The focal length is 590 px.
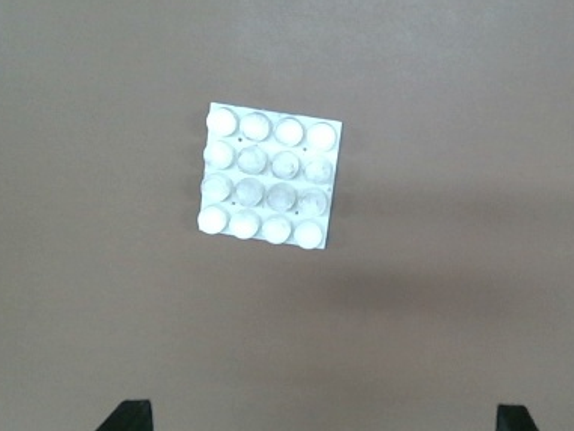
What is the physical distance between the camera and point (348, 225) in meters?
0.58

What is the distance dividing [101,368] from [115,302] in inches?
3.12

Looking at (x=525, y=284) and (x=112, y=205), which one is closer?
(x=525, y=284)

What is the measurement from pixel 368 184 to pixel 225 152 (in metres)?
0.14

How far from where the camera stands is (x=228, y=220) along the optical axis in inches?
22.86

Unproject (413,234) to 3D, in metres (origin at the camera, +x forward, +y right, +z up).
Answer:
(0.568, 0.126, -0.019)

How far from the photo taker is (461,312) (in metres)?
0.58

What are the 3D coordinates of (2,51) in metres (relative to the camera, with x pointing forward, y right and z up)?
(0.601, -0.273, 0.159)

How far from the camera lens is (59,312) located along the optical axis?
65.5cm

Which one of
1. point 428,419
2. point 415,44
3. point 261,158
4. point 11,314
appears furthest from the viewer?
point 11,314

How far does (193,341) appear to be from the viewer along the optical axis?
0.64m

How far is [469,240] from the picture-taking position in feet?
1.83

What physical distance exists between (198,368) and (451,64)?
40.8 centimetres

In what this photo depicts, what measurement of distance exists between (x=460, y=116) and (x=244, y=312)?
0.29 m

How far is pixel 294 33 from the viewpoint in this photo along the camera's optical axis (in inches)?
21.50

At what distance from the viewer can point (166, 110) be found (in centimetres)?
58.6

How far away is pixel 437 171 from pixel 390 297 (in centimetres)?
13.7

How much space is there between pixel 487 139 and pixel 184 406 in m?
0.43

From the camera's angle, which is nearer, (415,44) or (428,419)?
(415,44)

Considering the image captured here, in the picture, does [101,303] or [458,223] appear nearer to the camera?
[458,223]

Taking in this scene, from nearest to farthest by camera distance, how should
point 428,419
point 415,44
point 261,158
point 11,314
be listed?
point 415,44
point 261,158
point 428,419
point 11,314

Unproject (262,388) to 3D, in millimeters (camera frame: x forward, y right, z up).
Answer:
(634, -24, -184)

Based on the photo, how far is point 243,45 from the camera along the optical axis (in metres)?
0.56
